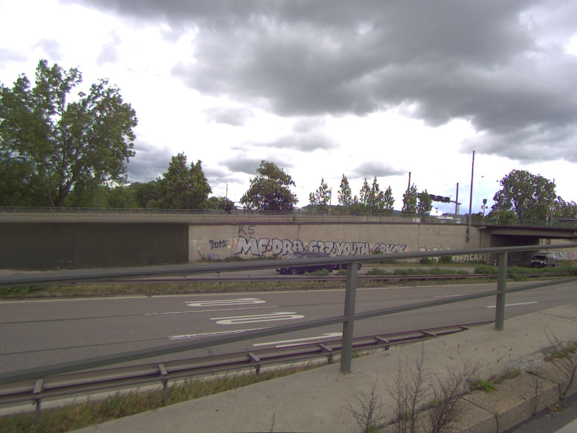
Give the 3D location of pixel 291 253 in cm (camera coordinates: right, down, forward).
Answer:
(40, 402, 4052)

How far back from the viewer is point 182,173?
141 feet

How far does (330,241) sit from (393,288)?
1918cm

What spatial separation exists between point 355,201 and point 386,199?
8.25 m

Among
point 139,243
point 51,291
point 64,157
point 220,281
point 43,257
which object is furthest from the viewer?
point 64,157

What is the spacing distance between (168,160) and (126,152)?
16.0 feet

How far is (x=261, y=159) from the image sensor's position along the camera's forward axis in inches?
1955

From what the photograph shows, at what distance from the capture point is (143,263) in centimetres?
2595

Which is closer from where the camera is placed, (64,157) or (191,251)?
(191,251)

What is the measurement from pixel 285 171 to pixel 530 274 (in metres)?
32.6

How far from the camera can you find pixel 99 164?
3909 centimetres

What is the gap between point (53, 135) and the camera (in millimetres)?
38841

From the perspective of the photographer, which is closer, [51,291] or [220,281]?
[51,291]

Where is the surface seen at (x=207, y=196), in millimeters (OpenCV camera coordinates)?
(-10538, -2443, 45591)

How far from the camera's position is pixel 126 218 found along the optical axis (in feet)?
103

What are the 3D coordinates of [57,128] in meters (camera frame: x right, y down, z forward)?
(-24.64, -9.00, 37.09)

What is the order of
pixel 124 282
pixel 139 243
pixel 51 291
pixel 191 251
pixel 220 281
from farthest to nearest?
pixel 191 251 → pixel 139 243 → pixel 220 281 → pixel 124 282 → pixel 51 291

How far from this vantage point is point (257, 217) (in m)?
45.4

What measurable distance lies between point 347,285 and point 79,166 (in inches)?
1309

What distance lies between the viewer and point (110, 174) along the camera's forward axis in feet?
154

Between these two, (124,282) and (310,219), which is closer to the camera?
(124,282)

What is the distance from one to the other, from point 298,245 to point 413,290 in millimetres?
18259

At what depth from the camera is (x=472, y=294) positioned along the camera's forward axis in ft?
79.5
